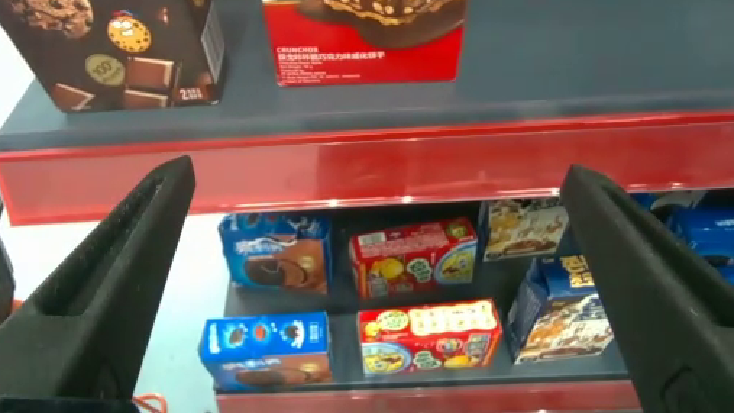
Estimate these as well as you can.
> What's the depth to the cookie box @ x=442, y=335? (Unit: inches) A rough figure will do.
About 17 in.
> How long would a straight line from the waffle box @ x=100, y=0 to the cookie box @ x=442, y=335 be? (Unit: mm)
About 367 mm.
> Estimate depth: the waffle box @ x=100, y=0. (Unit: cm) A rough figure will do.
About 19 cm.
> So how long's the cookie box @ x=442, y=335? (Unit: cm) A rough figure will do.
About 13 cm.
